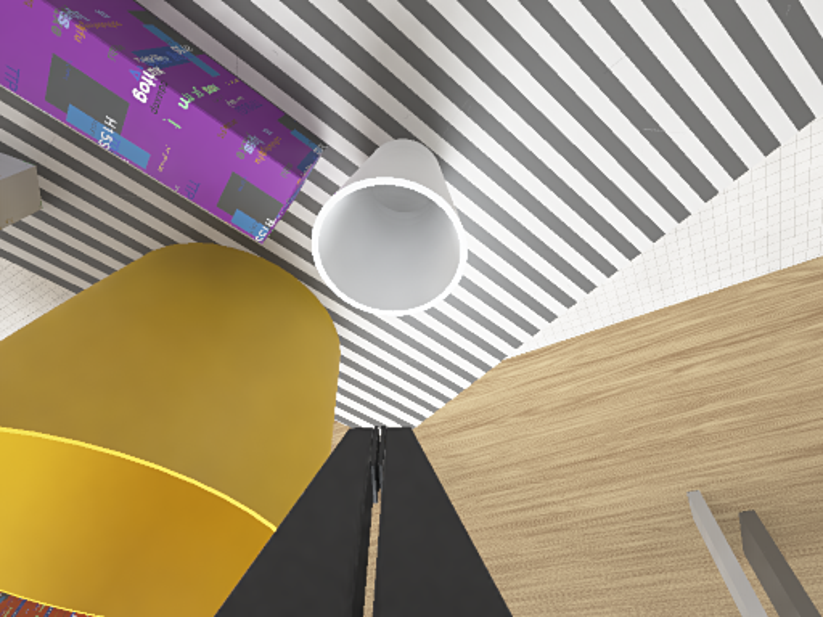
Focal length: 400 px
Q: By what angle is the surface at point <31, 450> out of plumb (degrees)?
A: 5
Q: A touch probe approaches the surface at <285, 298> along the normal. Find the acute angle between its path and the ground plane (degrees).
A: 7
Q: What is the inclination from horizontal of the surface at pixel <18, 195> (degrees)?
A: 90
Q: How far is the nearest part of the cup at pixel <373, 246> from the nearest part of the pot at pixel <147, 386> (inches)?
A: 2.8
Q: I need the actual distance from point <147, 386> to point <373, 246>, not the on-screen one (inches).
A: 5.4
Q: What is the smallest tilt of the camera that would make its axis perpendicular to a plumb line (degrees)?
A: 53
